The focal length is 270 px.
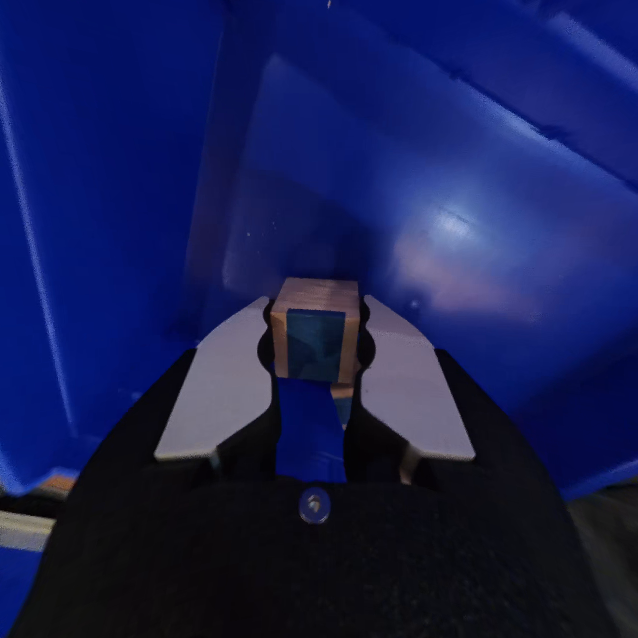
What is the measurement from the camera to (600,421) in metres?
0.162

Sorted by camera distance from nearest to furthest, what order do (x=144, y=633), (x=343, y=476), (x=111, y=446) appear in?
1. (x=144, y=633)
2. (x=111, y=446)
3. (x=343, y=476)

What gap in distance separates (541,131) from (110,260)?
177 millimetres

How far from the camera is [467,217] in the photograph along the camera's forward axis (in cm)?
12.9

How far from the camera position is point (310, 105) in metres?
0.110

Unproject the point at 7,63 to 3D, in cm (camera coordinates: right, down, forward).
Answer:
(-6.1, -5.0, 5.3)

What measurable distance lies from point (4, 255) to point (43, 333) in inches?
1.25

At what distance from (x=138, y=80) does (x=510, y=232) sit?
15.9 centimetres

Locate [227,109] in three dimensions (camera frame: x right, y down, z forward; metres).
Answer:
(-0.039, -0.089, 0.113)

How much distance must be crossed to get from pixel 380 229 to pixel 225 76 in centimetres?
9.1

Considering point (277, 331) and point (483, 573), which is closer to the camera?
point (483, 573)

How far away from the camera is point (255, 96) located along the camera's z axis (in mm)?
110

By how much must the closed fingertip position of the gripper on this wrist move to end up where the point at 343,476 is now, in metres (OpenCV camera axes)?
(0.016, 0.106, 0.020)

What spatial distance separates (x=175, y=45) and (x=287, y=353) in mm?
115

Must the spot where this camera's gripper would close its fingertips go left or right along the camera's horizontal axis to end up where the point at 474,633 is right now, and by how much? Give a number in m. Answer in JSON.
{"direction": "right", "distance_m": 0.022}

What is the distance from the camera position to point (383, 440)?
6.7 centimetres

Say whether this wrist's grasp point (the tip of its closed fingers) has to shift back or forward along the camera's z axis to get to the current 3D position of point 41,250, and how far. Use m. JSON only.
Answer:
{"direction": "back", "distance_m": 0.067}

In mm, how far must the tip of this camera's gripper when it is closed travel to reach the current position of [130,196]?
89

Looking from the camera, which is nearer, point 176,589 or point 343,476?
point 176,589

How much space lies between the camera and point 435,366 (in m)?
0.085

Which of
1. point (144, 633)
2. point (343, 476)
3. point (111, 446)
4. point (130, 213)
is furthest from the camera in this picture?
point (343, 476)

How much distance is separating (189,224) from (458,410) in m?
0.147

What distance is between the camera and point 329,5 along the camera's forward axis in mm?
93

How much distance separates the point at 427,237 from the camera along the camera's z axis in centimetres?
13.6

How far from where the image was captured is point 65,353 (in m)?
0.102

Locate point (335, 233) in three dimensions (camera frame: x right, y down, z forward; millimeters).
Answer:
(8, -44, 139)

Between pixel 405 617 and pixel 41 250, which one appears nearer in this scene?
pixel 405 617
